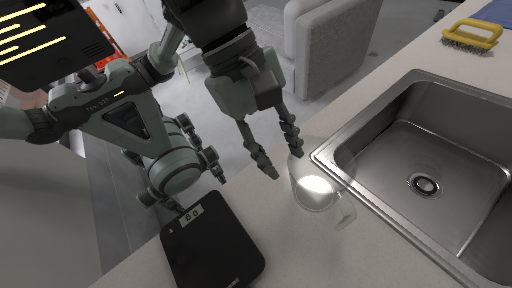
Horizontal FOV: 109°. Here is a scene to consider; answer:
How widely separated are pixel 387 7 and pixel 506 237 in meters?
3.701

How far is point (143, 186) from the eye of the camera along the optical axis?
1.606m

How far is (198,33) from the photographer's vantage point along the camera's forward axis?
0.173m

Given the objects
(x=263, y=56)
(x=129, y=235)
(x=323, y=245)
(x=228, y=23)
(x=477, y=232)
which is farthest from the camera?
(x=129, y=235)

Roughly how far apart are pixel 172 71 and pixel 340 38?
4.776 ft

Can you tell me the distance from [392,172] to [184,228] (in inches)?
26.03

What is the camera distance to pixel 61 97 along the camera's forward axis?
1.876ft

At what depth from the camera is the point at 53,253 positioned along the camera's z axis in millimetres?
603

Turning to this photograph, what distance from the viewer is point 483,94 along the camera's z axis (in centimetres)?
53.0

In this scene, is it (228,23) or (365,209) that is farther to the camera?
(365,209)

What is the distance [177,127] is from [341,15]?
1447mm

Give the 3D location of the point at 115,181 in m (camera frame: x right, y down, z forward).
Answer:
(-0.956, 0.255, 1.244)

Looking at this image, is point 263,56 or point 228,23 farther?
point 263,56

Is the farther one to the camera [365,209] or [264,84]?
[365,209]

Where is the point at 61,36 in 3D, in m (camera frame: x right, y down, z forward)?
(-0.494, -0.273, 0.464)

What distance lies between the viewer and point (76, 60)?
1.701 ft

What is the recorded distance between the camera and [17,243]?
0.534 m

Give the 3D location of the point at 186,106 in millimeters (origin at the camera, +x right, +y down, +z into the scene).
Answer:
(-846, -457, 2225)

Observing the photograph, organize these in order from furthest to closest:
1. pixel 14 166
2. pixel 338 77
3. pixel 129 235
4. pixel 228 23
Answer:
pixel 338 77 → pixel 129 235 → pixel 14 166 → pixel 228 23

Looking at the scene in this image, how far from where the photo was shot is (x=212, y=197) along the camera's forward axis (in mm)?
466

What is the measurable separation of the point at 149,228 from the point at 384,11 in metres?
4.043

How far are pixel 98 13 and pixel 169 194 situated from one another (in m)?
3.358

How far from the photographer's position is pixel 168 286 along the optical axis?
0.384m
